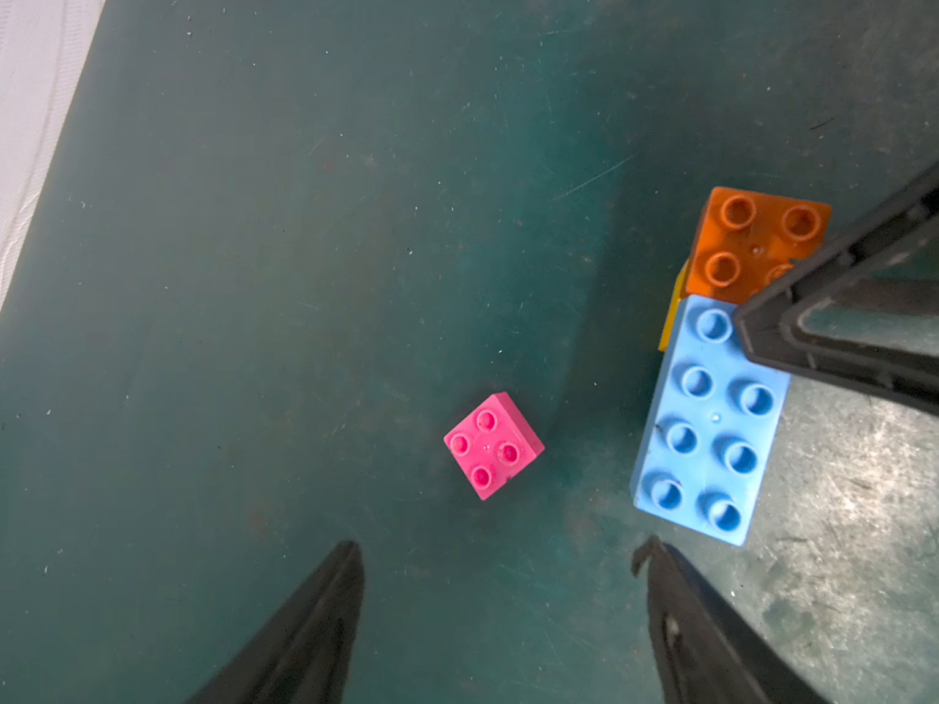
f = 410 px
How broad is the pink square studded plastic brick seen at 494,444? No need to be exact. 3 centimetres
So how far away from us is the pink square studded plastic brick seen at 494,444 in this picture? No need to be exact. 18 centimetres
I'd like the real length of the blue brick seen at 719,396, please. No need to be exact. 5 centimetres
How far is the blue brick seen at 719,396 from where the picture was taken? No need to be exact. 12 centimetres
